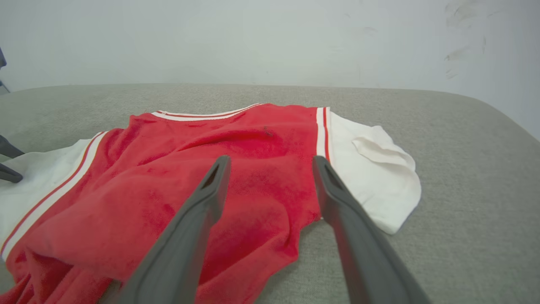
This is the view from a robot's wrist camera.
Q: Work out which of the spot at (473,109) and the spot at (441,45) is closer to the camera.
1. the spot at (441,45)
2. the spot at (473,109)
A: 2.
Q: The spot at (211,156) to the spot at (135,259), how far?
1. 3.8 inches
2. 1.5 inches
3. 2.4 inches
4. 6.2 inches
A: 1.
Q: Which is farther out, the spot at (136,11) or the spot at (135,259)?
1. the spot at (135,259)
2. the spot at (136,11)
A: 2.
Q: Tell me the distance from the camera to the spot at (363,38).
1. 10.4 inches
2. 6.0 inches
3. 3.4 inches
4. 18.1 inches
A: 4.
